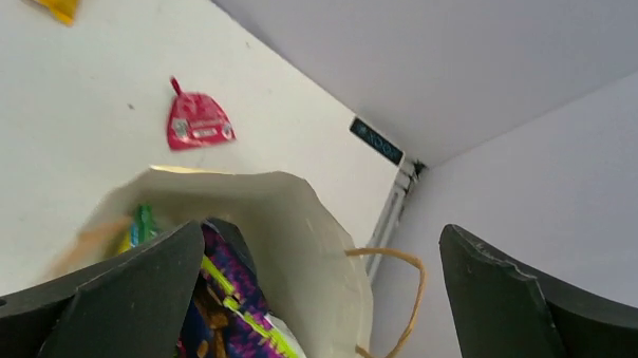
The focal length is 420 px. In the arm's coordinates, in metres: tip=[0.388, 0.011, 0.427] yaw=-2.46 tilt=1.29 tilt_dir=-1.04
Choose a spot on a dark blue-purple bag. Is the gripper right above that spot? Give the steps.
Dark blue-purple bag: at (243, 339)
Spot straight below the gripper: (164, 308)
Offset right in the image: about 0.037 m
Offset up in the image: about -0.035 m
Image right, in the arm's axes = (cos(yaw), sin(yaw)) = (cos(-2.46), sin(-2.46)) = (-0.777, -0.630)
Image up, in the arm's axes = (-sin(yaw), cos(yaw)) = (0.630, -0.777)
Move = offset right * image right + offset up * image up = 0.037 * (-0.777, -0.630) + (-0.035) * (0.630, -0.777) = (-0.051, 0.004) m
Goal = tip + move = (0.388, 0.011) + (-0.051, 0.004) = (0.337, 0.015) m
Distance to move = sqrt((-0.051)^2 + 0.004^2) = 0.051 m
Lined up (within 0.02 m)? 0.051 >= 0.02, so no
